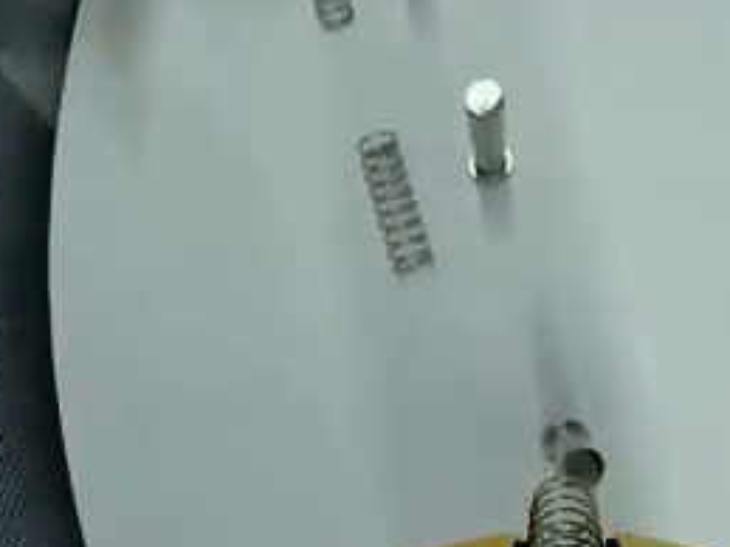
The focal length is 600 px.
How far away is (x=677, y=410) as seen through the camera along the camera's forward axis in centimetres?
18.7

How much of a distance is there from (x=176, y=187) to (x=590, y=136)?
0.571 ft

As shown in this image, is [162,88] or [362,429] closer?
[362,429]

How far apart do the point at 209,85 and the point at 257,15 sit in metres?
0.039

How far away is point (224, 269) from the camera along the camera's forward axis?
0.782 feet

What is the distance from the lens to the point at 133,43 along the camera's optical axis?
27.7 centimetres

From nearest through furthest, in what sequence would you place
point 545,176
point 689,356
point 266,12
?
point 689,356, point 545,176, point 266,12

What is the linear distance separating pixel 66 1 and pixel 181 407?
0.830ft

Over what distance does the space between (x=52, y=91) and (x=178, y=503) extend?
0.782ft

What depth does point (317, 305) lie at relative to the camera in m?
0.226

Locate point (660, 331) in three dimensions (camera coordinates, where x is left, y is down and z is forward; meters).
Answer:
(-0.105, 0.021, 0.193)

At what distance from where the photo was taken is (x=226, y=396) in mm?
229

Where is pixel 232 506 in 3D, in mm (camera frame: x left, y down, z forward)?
(57, 89, 221)

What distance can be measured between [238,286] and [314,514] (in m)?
0.092

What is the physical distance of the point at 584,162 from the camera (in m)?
0.211

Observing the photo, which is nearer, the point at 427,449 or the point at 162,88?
the point at 427,449

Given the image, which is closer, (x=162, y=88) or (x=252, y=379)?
(x=252, y=379)

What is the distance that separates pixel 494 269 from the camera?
21.2cm

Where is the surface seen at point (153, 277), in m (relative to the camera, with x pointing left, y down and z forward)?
(0.092, 0.002, 0.247)

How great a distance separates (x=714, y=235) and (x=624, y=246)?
0.036 meters

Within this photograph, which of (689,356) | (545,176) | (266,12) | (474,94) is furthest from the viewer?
(266,12)

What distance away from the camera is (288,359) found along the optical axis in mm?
225

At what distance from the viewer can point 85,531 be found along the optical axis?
0.238 metres
